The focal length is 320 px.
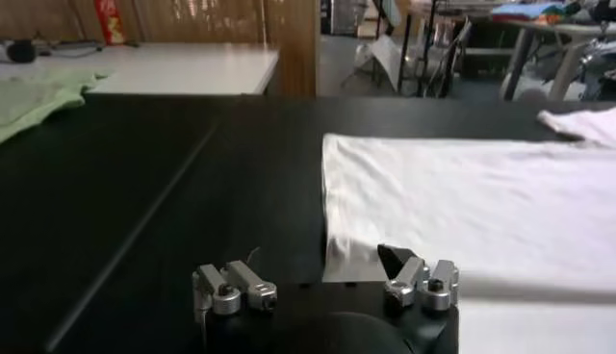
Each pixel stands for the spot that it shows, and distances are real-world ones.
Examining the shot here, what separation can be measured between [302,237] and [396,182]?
140 mm

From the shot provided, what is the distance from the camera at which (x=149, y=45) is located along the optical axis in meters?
1.079

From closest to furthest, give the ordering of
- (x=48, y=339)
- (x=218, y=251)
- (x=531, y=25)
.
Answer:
1. (x=48, y=339)
2. (x=218, y=251)
3. (x=531, y=25)

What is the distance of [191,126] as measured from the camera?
0.504 metres

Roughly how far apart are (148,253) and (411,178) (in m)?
0.289

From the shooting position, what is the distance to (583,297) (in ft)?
0.792

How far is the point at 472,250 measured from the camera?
281 millimetres

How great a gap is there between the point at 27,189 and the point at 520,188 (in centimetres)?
56.6

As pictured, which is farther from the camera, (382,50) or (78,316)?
(382,50)

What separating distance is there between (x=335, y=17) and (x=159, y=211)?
20.721ft

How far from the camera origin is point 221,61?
906 mm

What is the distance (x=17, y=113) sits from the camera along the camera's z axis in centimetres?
53.6

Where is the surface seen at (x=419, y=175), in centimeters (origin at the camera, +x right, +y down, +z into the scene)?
(13.4, -0.3, 38.2)

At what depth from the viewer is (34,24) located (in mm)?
1214

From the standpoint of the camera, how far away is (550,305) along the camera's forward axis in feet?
0.776

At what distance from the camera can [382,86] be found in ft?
10.914

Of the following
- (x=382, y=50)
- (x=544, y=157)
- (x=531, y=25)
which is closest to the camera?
(x=544, y=157)

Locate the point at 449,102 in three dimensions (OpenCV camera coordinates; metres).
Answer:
(0.263, -0.140, 0.586)

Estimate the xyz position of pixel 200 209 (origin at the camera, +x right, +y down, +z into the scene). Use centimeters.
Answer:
(-11.3, 3.3, 33.1)

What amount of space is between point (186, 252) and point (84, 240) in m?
0.102

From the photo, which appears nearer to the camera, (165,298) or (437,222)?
(165,298)

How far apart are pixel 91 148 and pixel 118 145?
0.035 m

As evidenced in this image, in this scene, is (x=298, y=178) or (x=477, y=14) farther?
(x=477, y=14)
